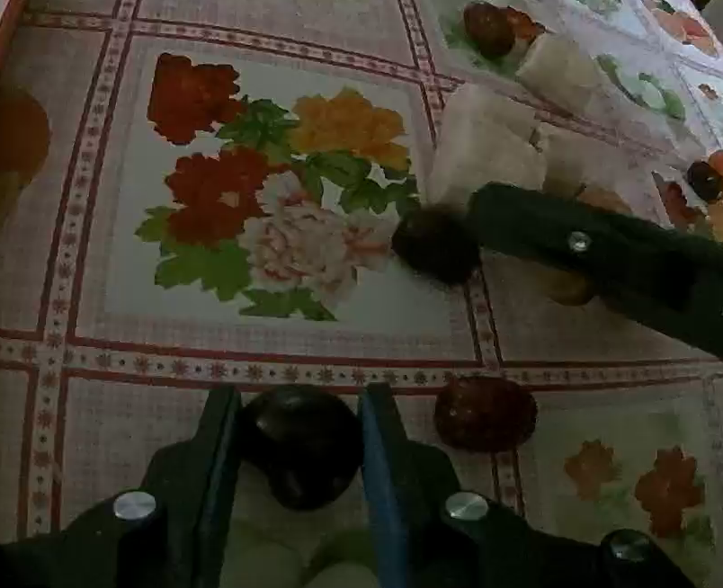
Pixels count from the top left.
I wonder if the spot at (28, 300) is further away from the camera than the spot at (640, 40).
no
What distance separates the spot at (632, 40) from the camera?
338 millimeters
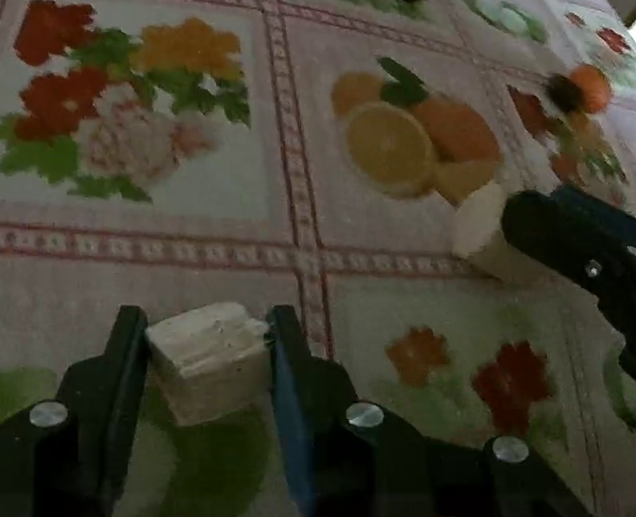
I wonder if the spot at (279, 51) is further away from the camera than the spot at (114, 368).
yes
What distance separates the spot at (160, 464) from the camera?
113 millimeters
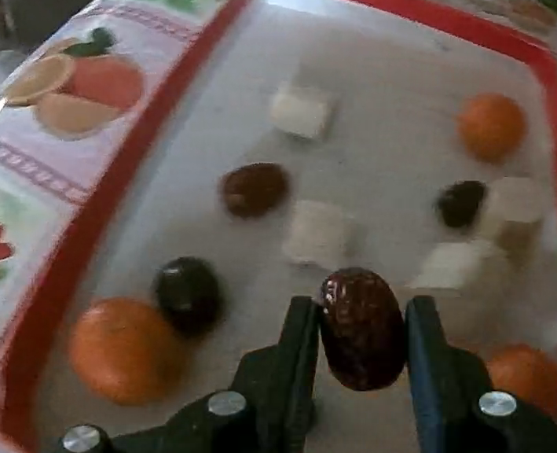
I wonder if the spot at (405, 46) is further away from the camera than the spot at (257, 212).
yes
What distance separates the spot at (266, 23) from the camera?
280 millimeters
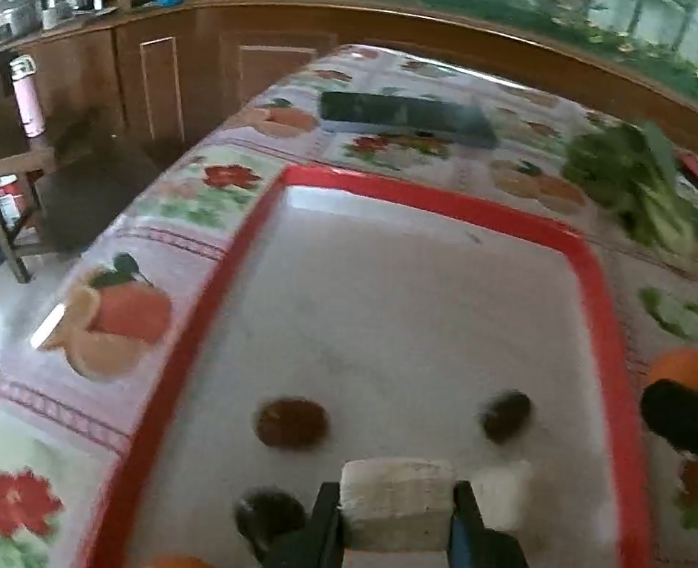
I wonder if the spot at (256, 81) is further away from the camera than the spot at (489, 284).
yes
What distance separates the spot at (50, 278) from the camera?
1275 millimeters
